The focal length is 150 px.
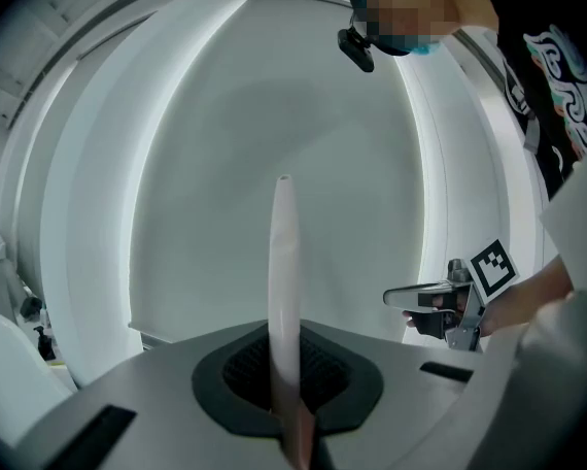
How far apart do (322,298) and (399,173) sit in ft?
1.25

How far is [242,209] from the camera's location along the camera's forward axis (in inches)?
12.63

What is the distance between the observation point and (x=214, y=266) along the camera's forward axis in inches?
12.15

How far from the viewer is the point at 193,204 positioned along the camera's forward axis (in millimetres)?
308

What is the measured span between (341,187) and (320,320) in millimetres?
310

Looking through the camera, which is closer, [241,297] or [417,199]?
[241,297]

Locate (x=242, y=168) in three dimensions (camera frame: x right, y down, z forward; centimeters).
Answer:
(-11.2, -15.0, 32.4)

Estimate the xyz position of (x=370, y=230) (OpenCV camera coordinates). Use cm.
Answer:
(18.1, -1.2, 35.2)

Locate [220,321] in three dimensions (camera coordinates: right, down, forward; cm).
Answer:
(-16.5, 19.7, 30.4)

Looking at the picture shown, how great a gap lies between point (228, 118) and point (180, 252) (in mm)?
350

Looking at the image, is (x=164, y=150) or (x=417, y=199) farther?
(x=417, y=199)

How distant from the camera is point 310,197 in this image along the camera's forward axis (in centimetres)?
33.9

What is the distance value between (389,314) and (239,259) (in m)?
0.40

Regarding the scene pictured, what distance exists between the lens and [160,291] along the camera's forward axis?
0.29 metres

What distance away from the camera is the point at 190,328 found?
29.3 cm

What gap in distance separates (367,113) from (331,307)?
53.1 centimetres

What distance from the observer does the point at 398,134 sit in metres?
0.38

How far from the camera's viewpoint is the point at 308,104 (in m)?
0.35

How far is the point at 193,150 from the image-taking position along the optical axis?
1.022 feet

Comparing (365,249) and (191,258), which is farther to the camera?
(365,249)

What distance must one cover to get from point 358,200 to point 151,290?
1.813 ft
